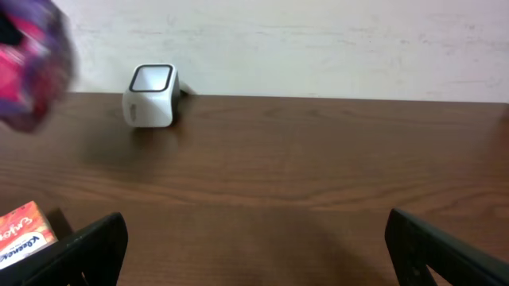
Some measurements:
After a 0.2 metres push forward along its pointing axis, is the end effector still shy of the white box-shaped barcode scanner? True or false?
true
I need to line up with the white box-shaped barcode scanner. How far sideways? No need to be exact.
left 0.18 metres
